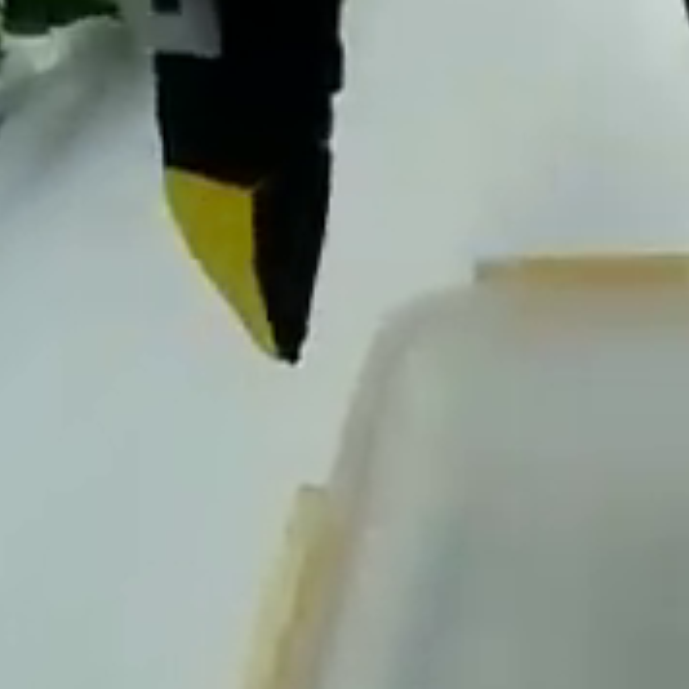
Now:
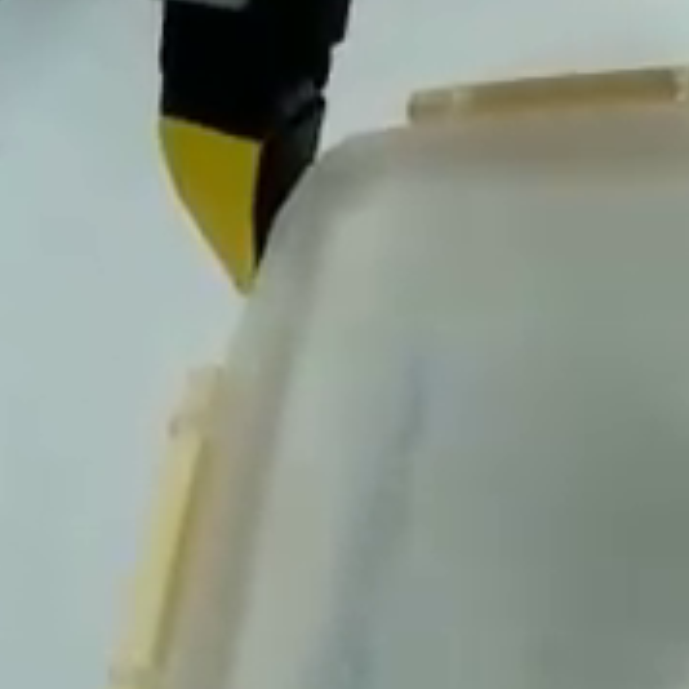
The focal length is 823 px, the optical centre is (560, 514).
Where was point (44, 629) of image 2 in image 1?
out of view
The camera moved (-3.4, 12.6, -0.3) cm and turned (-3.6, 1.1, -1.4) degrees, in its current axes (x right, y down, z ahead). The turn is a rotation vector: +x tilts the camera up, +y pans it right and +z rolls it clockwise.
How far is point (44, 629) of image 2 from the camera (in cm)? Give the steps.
In image 1: out of view, so can't triangulate
Depth by eye ≈ 19.4 cm
